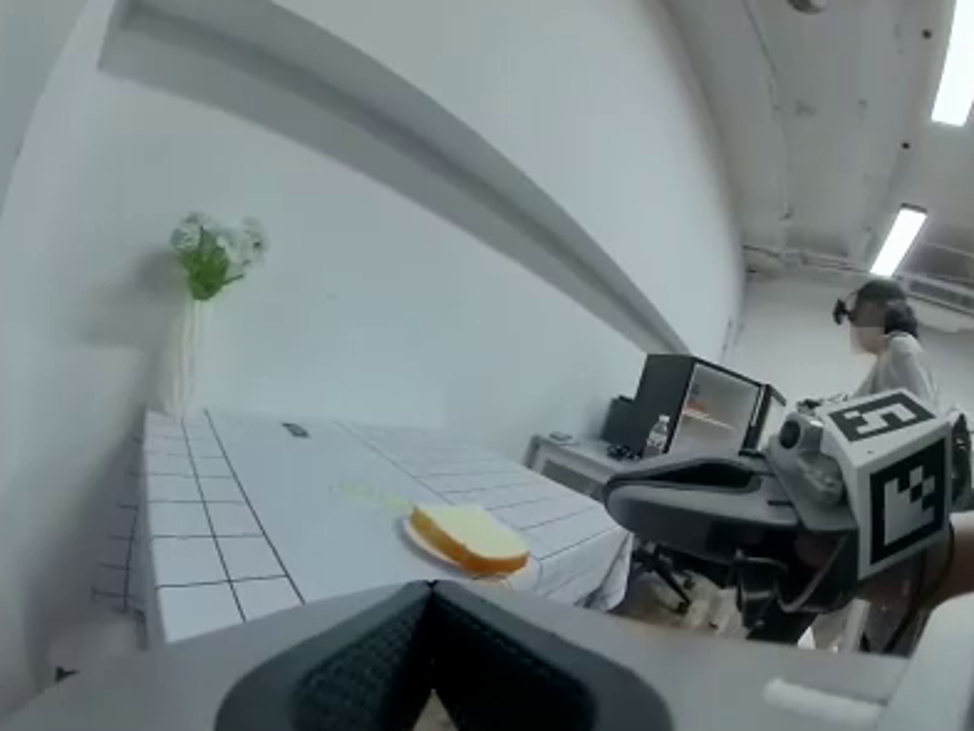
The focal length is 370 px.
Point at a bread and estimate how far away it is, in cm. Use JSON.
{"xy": [459, 531], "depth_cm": 42.4}
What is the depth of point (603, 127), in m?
0.957
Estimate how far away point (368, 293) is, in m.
0.809
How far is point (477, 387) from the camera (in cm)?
113.3
